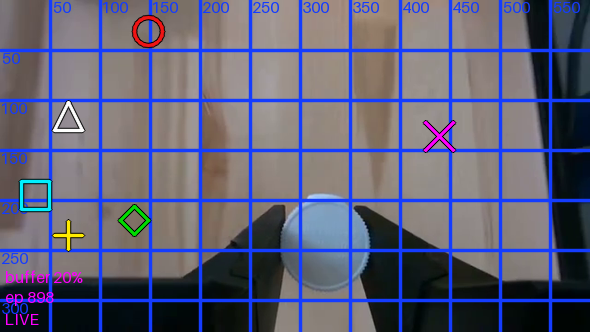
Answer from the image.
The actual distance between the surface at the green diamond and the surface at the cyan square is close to 5.1 centimeters.
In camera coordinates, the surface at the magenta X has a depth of 19.3 centimeters.
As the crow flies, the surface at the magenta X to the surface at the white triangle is 22.0 centimeters.
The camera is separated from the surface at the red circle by 17.5 centimeters.
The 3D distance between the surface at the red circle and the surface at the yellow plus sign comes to 12.2 centimeters.
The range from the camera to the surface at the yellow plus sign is 15.4 centimeters.
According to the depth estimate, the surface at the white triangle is 16.2 centimeters from the camera.
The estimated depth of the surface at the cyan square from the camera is 15.4 centimeters.
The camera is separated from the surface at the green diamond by 15.9 centimeters.
